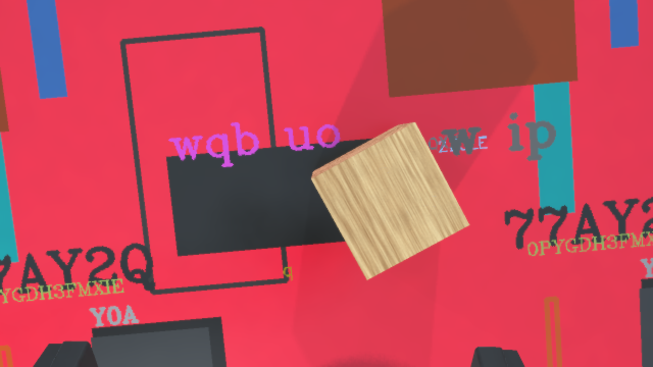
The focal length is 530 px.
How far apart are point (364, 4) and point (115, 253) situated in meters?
0.186

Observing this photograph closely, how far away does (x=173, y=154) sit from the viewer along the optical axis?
0.278 metres

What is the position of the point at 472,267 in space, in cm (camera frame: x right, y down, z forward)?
(7.9, 4.5, 28.5)

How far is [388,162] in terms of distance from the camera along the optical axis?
0.750ft

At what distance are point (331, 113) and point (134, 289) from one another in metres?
0.141

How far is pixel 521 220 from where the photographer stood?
0.929 ft

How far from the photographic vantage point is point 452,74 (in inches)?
10.87

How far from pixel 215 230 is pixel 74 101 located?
9.9 cm

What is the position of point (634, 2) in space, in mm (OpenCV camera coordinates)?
(159, -94, 274)

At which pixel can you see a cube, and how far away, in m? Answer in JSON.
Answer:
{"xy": [389, 199], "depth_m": 0.230}

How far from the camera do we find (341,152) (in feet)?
0.916

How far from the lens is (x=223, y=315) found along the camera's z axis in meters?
0.286

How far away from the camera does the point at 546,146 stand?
0.280 m

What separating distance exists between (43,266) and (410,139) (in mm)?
206

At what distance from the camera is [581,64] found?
0.906 feet
